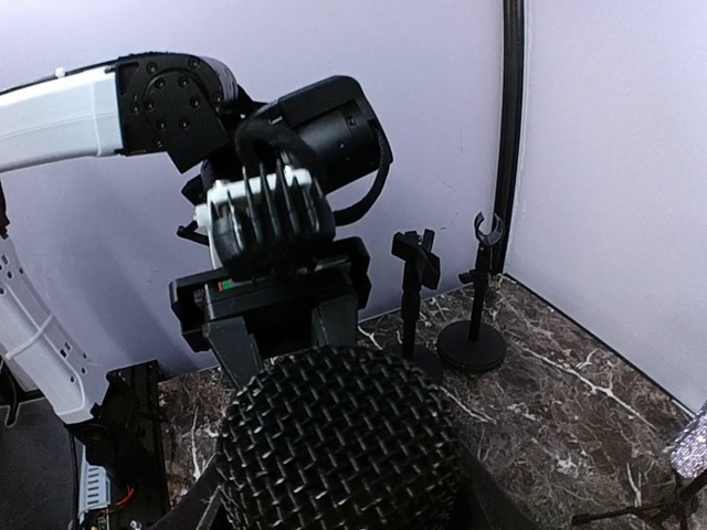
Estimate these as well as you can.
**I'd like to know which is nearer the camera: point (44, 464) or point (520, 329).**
Point (44, 464).

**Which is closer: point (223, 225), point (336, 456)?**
Point (336, 456).

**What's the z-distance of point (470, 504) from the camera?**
2.3 inches.

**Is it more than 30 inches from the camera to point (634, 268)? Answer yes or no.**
No.

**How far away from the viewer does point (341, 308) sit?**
6.8 inches.

